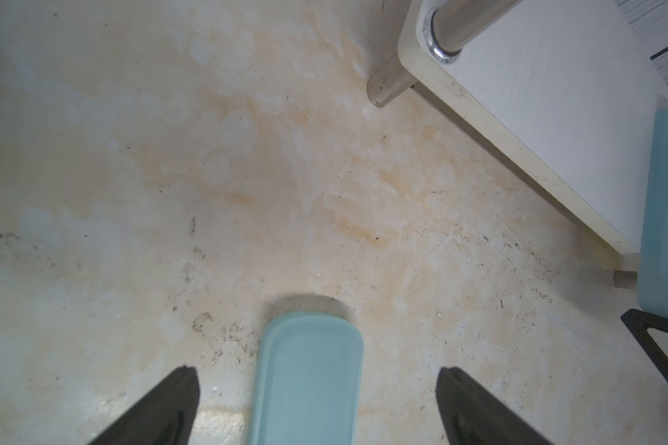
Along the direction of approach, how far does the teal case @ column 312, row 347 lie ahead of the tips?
56 millimeters
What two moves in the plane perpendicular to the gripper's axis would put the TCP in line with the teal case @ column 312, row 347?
right 2 millimeters; down 53 millimeters
